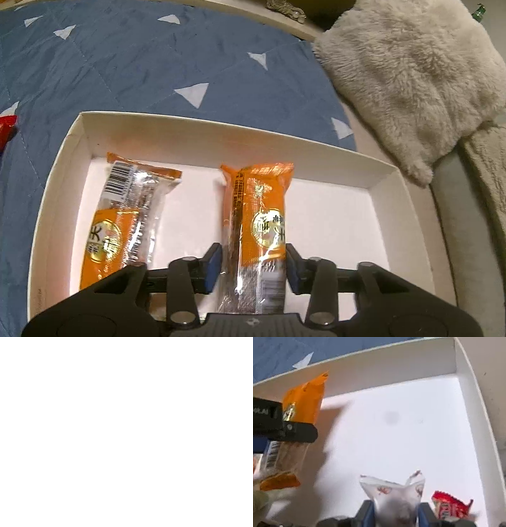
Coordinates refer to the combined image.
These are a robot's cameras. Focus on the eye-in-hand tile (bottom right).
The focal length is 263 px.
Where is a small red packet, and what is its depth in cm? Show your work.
Location: (449, 506)
Opposite edges: (433, 503), (470, 511)
Apparent span = √((470 − 433)² + (511 − 503)²) = 38 px
Physical span ≈ 2.9 cm
Depth = focal length × physical span / apparent span = 263 × 2.9 / 38 = 20.1 cm
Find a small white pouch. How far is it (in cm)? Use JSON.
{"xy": [396, 508], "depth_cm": 13.5}
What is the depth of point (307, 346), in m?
0.41
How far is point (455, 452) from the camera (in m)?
0.24
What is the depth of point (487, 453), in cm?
19.2
